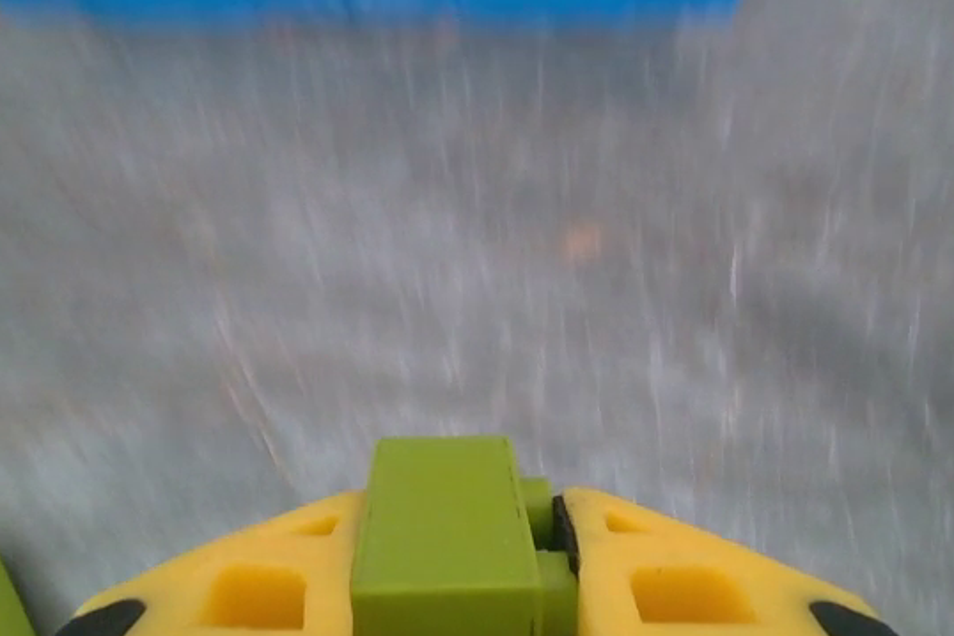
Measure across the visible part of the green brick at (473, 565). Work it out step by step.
True size ≈ 2.3 cm
Edges: (351, 565), (568, 565)
Size in the image = 568 - 351 = 217 px
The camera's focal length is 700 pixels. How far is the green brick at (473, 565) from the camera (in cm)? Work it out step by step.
Depth = focal length · true size / size in the image = 700 · 2.3 / 217 = 7.4 cm
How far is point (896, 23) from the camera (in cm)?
29.6
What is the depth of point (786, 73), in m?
0.29
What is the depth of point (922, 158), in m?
0.28
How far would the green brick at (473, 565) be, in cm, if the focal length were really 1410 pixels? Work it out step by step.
Depth = focal length · true size / size in the image = 1410 · 2.3 / 217 = 14.9 cm
